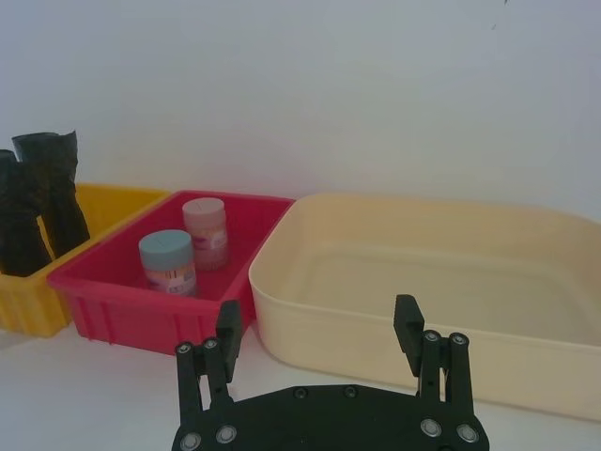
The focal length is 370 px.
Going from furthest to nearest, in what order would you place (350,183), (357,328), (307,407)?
(350,183), (357,328), (307,407)

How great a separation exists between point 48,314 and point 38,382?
0.063 m

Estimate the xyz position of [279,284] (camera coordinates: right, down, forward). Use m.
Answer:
(-0.025, 0.064, 0.406)

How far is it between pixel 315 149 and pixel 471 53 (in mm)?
217

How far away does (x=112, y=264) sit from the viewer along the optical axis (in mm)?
389

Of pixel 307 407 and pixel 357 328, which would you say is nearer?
pixel 307 407

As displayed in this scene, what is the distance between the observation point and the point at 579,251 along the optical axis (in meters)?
0.419

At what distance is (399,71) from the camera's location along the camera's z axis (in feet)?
1.437

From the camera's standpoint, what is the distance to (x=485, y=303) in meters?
0.402

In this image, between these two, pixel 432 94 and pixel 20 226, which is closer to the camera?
pixel 20 226

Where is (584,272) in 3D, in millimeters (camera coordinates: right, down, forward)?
(313, 51, 405)

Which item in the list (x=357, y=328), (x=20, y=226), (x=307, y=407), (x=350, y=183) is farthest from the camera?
(x=350, y=183)

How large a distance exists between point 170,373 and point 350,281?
0.714 ft

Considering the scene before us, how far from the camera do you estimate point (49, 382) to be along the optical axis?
31.5 centimetres

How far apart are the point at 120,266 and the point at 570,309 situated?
48.3cm

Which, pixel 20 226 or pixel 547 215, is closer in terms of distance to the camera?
pixel 20 226

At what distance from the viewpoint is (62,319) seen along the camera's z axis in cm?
36.7

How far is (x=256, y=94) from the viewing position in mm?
498

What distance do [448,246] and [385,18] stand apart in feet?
0.932

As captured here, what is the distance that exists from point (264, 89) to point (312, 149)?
0.102 m

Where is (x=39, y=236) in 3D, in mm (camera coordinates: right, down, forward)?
(-278, 11, 387)

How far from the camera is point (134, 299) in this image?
309 millimetres

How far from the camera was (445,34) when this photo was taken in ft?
1.339
